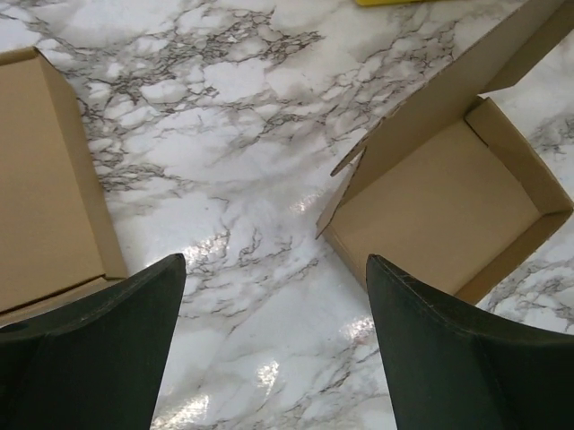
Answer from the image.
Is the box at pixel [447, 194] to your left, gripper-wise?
no
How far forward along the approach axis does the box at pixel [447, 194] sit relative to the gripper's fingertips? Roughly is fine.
Along where the gripper points, the separation between its tips and the box at pixel [447, 194] is 15 centimeters.
